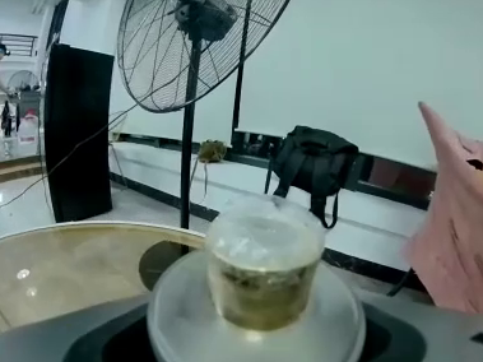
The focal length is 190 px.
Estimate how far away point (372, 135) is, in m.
0.991
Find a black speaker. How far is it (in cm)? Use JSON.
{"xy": [78, 126], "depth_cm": 92.2}
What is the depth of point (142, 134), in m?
1.865
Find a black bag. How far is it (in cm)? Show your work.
Pixel: (314, 166)
Edges: (279, 148), (343, 187)
Size in pixels = sqrt((343 - 279)**2 + (187 - 148)**2) = 75 px
Real size ~ 40.4 cm
Distance from the camera = focal length * real size / size in pixels = 190 * 40.4 / 75 = 102.3 cm
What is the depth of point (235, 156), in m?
1.525
